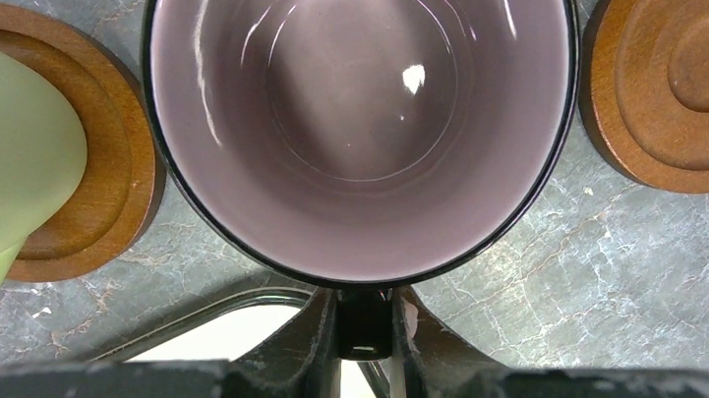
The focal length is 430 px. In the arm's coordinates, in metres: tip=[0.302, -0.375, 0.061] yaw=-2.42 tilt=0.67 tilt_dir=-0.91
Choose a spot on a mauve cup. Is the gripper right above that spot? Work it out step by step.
Mauve cup: at (360, 111)
Where the gripper would land: (362, 248)
Error right in the image: about -0.001 m
Error up in the image: about 0.059 m
Image right, in the arm's axes = (cos(yaw), sin(yaw)) = (cos(-2.42), sin(-2.42)) = (-0.751, -0.661)
Image up, in the arm's axes = (-sin(yaw), cos(yaw)) = (0.661, -0.751)
Move = error right * image right + error up * image up = -0.001 * (-0.751, -0.661) + 0.059 * (0.661, -0.751) = (0.040, -0.044) m
Goal = tip + move = (0.302, -0.375) + (0.040, -0.044) = (0.342, -0.419) m
Distance to move = sqrt(0.040^2 + (-0.044)^2) = 0.059 m
Lined up (within 0.02 m)? 0.059 >= 0.02, so no
